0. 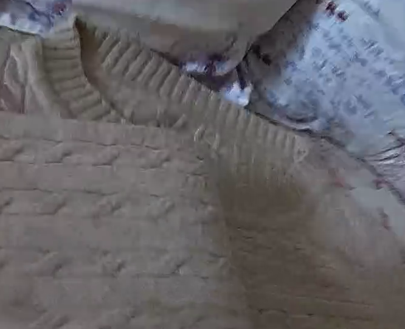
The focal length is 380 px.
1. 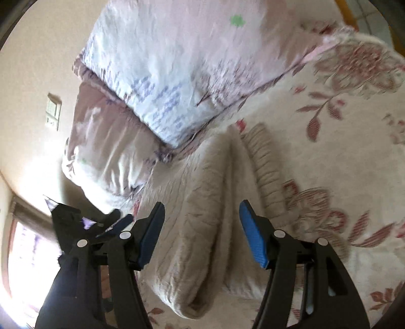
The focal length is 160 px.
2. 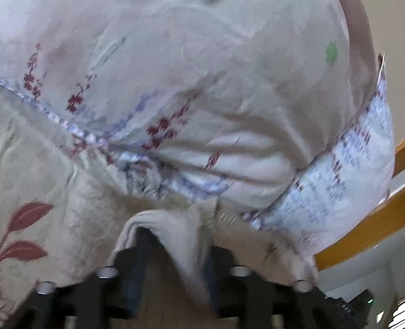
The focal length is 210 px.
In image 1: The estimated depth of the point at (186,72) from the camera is 23 cm.
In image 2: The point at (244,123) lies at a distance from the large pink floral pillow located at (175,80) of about 7 cm.
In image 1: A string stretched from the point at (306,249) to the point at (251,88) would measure 26 cm.
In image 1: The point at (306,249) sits 6 cm from the camera.
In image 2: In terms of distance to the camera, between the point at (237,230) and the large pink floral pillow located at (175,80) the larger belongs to the point at (237,230).
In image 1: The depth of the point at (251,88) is 25 cm.
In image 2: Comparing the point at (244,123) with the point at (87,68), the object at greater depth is the point at (244,123).
